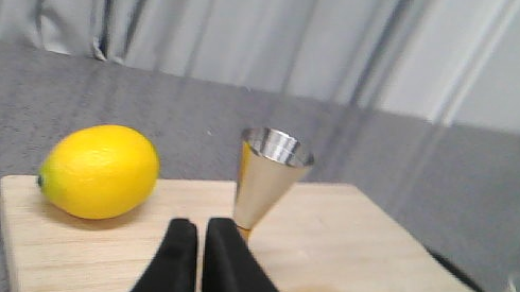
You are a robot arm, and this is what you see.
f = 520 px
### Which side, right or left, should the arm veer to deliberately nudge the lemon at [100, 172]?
Left.

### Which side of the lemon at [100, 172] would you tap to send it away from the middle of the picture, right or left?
Right.

